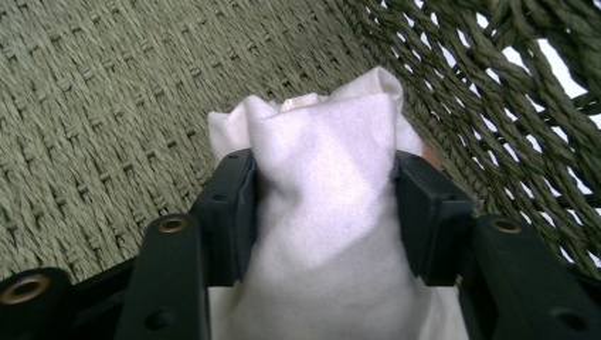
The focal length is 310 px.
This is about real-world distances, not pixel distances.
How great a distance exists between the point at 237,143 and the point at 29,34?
12.5cm

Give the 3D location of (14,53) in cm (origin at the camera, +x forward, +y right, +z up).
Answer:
(14.3, -13.4, 5.5)

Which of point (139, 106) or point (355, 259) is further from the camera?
point (139, 106)

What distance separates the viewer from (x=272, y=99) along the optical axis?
0.473 ft

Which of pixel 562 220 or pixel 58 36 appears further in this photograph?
pixel 58 36

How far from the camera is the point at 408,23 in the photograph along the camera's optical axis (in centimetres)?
11.9

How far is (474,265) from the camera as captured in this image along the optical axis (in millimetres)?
71

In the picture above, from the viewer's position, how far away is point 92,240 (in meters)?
0.128

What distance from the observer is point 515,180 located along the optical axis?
0.116 meters

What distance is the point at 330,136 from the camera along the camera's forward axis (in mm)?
94

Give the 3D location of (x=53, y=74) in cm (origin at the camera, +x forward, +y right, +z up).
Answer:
(14.2, -11.5, 4.5)

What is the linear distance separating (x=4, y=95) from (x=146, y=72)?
63 millimetres

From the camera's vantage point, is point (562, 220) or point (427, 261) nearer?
point (427, 261)

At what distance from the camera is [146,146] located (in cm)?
13.8

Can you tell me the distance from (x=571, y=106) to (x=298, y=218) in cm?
7.8

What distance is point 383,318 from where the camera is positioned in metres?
0.088

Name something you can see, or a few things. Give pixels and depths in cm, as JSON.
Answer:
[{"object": "white cloth", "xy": [326, 199], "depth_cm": 8.9}]

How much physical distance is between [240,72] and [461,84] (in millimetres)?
95
